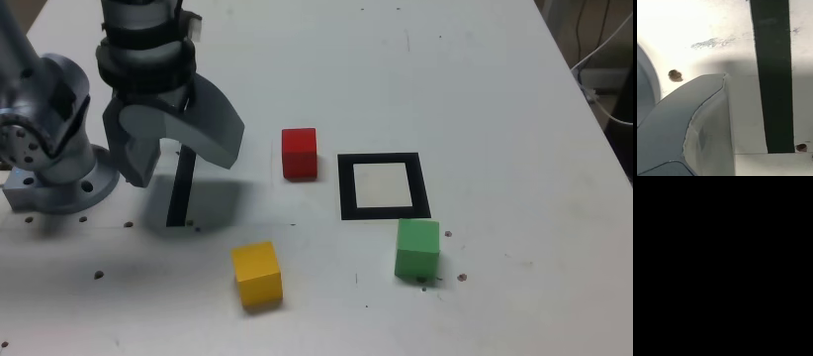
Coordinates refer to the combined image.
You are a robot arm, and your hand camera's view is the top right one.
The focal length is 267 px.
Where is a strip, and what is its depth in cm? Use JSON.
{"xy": [773, 38], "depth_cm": 14.8}
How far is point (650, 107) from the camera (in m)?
0.174
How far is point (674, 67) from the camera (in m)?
0.167
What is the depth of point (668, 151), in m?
0.079
